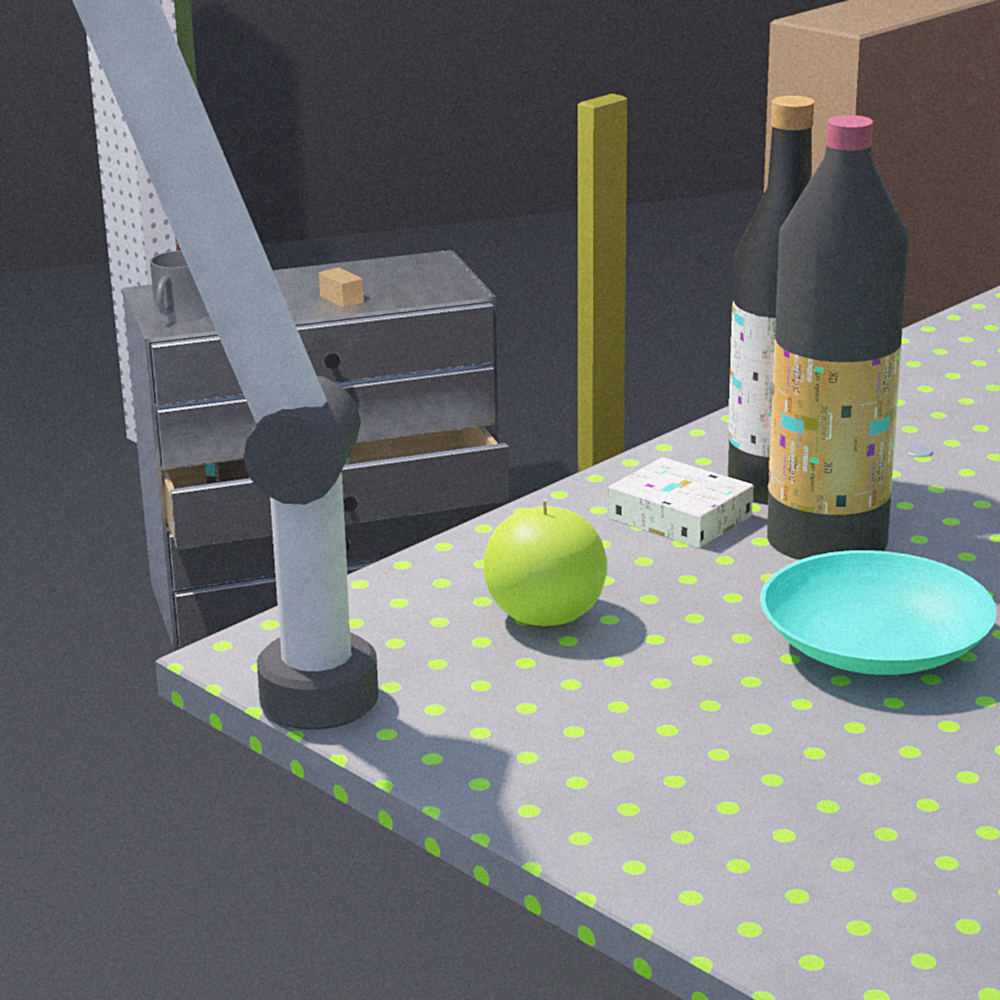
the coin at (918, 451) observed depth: 167 cm
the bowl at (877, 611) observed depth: 143 cm
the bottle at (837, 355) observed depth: 143 cm
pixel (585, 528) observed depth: 140 cm
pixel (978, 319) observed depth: 195 cm
